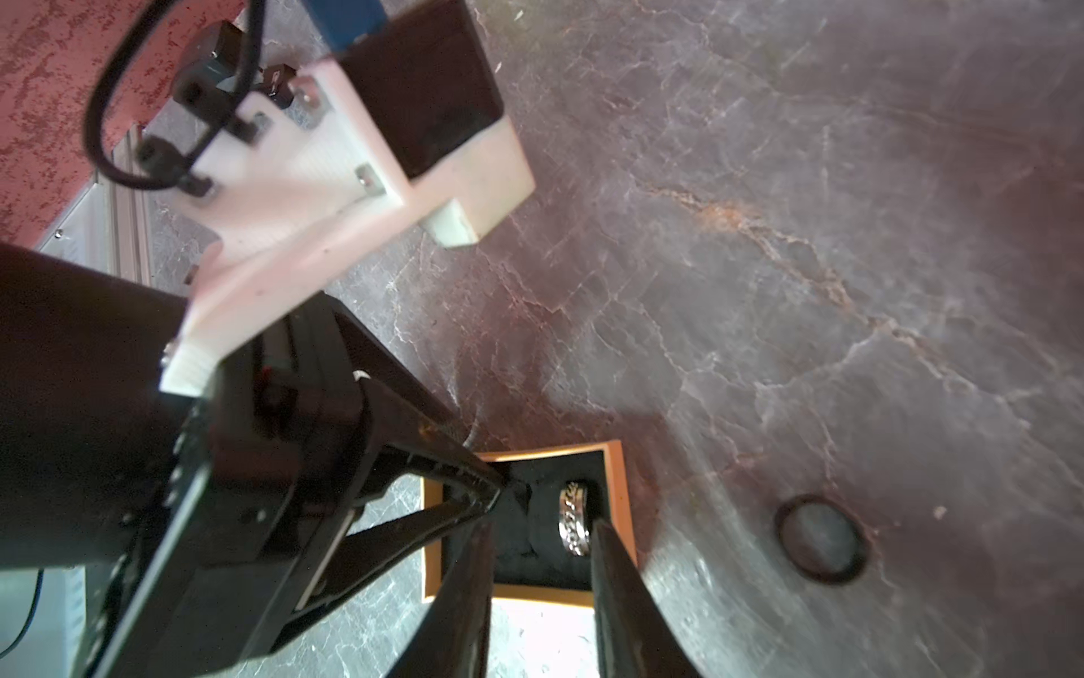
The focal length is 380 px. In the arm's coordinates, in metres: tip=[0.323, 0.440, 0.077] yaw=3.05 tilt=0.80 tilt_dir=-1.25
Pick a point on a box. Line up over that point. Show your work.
Box: pixel (514, 462)
Going straight down, the gripper lands at: (580, 520)
Error right in the picture ≈ -0.029 m
Error up in the picture ≈ 0.016 m
Picture right, in the arm's axes = (cos(yaw), sin(yaw)) = (cos(3.05), sin(3.05)) = (-0.996, 0.091)
Picture up, in the arm's axes = (-sin(yaw), cos(yaw)) = (-0.091, -0.996)
Move = error right × picture right + error up × picture up = -0.029 × (-0.996, 0.091) + 0.016 × (-0.091, -0.996) = (0.027, -0.019) m
Target = tip + move = (0.323, 0.440) + (0.027, -0.019) = (0.350, 0.421) m
Length of the move = √(0.027² + (-0.019)²) = 0.033 m
Lined up before moving (within 0.02 m)? 0.033 ≥ 0.02, so no
